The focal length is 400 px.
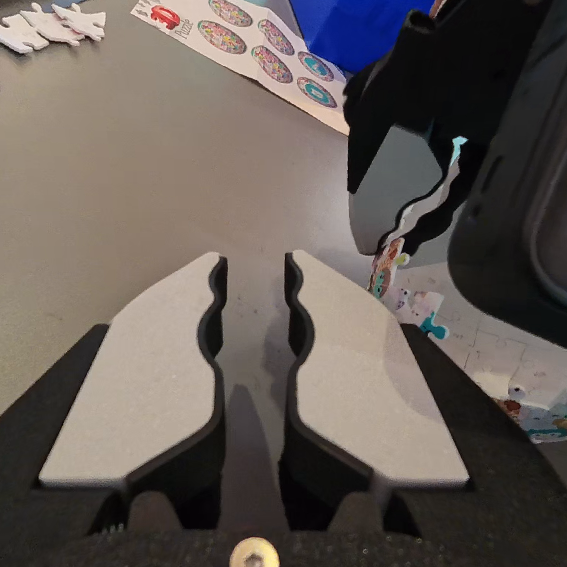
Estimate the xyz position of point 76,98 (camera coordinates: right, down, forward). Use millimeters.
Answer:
(-120, -105, 223)

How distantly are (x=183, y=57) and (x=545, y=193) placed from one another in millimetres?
319

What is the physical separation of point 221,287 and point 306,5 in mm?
460

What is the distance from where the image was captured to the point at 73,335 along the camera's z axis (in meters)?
0.15

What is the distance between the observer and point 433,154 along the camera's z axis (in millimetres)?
148

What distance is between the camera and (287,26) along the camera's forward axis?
17.70 inches

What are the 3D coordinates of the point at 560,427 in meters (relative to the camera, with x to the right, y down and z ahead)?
(0.106, 0.056, 0.162)

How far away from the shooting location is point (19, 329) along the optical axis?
0.14 meters

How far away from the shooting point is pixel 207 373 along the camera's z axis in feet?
0.26

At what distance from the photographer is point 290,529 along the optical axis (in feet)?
0.52

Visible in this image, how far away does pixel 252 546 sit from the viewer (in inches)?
2.00

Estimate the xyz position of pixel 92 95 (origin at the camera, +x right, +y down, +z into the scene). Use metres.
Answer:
(-0.114, -0.111, 0.231)

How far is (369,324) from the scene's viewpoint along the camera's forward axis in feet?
0.31

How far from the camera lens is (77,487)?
60mm
